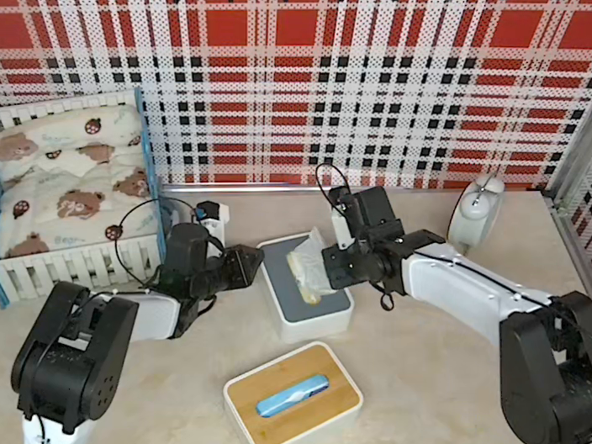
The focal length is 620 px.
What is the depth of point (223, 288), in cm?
96.4
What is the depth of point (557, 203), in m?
1.252
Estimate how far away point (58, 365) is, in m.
0.610
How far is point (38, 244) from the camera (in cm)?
106.5
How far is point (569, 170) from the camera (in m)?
1.202
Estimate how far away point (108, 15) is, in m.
0.995
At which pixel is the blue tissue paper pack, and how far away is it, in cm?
(276, 403), 89.7 cm
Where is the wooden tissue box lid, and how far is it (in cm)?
(275, 402), 89.8 cm
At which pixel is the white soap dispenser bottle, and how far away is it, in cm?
(476, 212), 105.2 cm
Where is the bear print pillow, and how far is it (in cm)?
(79, 177), 114.5 cm
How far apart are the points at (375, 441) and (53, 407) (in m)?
0.502
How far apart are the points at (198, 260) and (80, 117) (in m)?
0.394
